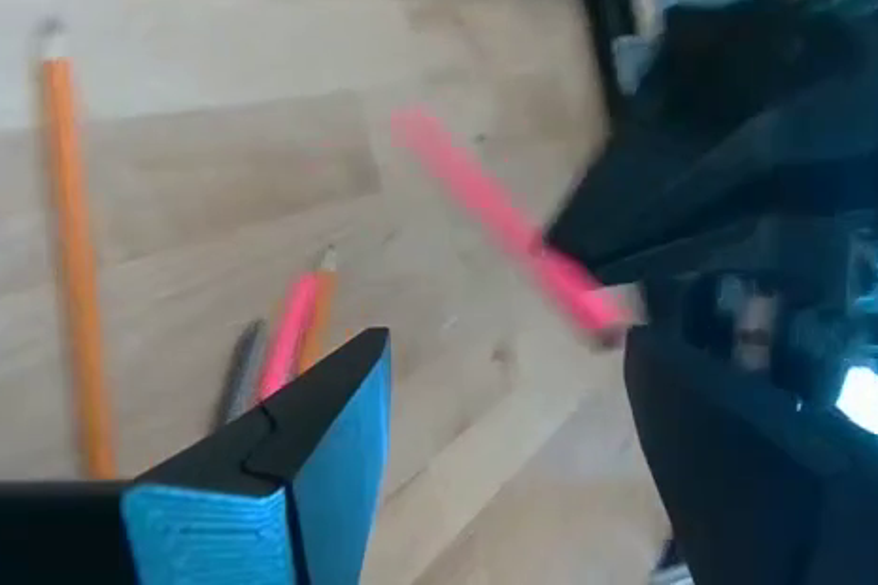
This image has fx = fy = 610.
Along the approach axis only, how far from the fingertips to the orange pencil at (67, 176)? Roughly 91 millimetres.
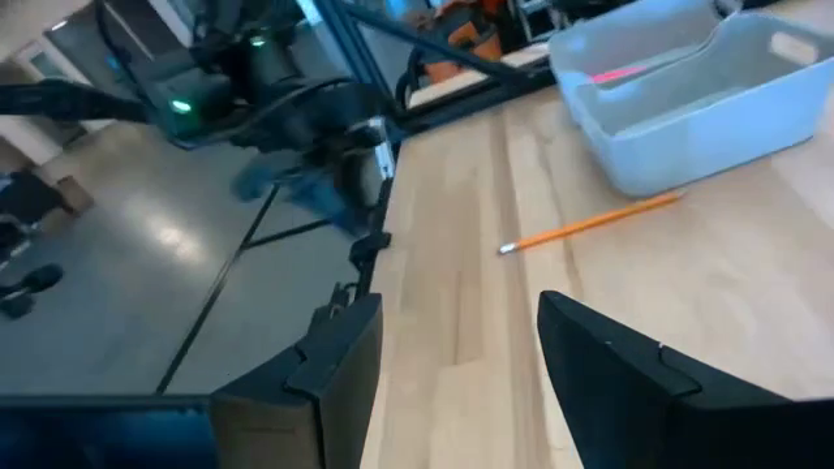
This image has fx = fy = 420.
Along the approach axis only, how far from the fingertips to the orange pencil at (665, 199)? Roughly 293 millimetres.
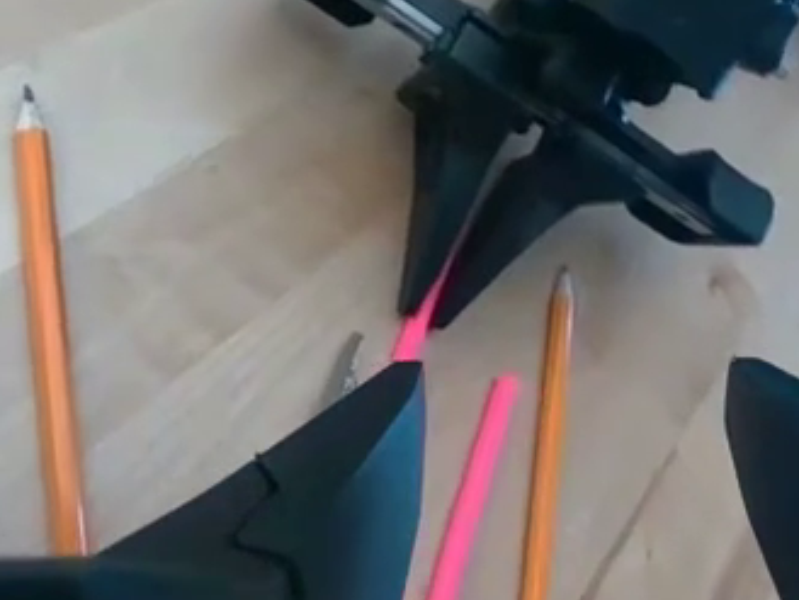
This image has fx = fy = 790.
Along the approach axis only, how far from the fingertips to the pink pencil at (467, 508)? Roughly 109 millimetres.
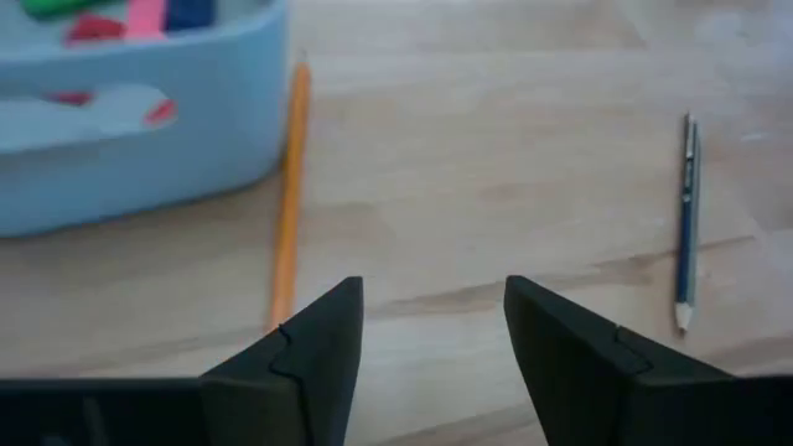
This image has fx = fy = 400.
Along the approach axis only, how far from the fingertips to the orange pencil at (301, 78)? Roughly 120 millimetres.
